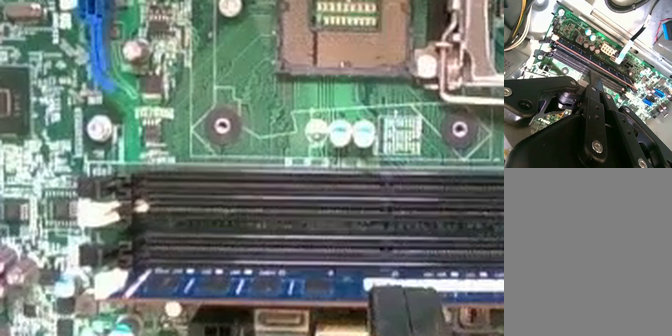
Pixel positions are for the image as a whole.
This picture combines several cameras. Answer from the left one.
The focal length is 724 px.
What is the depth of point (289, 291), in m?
0.212
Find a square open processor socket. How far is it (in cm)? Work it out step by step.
Location: (347, 8)
Opposite edges: (280, 10), (409, 10)
Apparent size = 409 - 280 = 129 px
Actual size ≈ 4.0 cm
Depth = focal length × actual size / apparent size = 724 × 4.0 / 129 = 22.4 cm
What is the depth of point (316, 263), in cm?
22.7
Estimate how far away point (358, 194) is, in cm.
22.6
